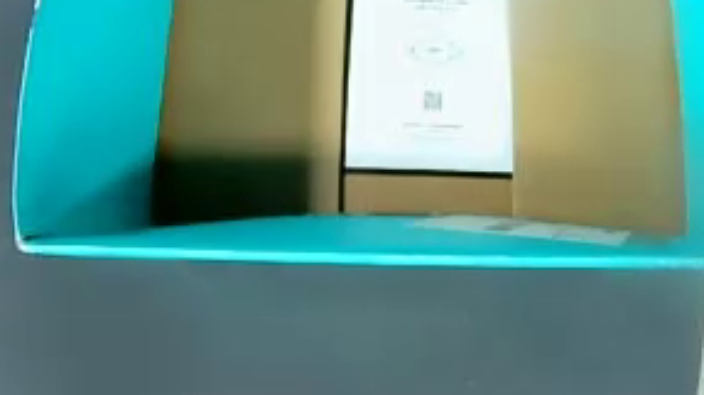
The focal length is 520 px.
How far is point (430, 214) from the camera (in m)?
0.348
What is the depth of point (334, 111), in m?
0.347
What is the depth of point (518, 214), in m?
0.348
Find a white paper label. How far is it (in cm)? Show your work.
Location: (428, 20)
Endpoints: (350, 60), (509, 65)
Size in pixels = √((509 − 350)² + (65 − 60)²) = 159 px
True size ≈ 11.2 cm
Distance from the camera = focal length × true size / size in pixels = 520 × 11.2 / 159 = 36.6 cm
